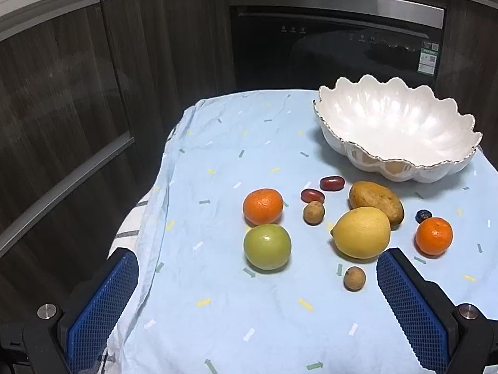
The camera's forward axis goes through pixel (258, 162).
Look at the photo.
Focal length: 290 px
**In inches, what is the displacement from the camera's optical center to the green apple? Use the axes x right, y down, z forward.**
(0.4, 2.9, 10.7)

